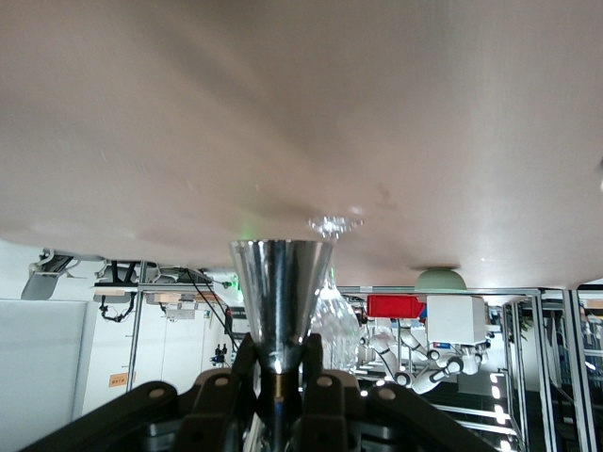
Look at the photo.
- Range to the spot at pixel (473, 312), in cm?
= 221.1
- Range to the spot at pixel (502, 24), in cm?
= 14.4
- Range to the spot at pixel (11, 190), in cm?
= 38.0
